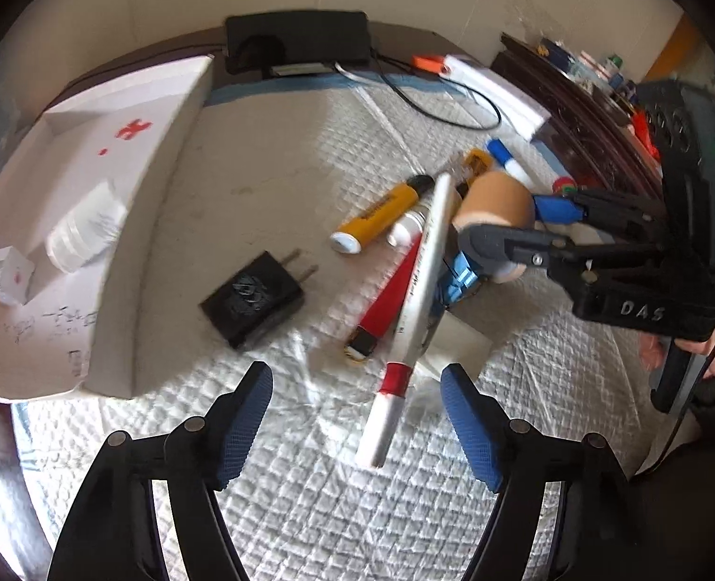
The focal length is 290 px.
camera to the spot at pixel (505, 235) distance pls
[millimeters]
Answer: 116 millimeters.
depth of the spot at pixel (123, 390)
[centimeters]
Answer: 9.9 centimeters.
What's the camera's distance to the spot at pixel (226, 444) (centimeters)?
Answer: 6.4 centimeters.
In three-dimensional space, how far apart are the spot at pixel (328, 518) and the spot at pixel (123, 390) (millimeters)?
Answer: 114 millimeters.
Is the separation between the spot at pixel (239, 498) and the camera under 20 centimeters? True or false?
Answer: True.
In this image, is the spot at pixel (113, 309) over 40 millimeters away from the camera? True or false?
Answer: True.
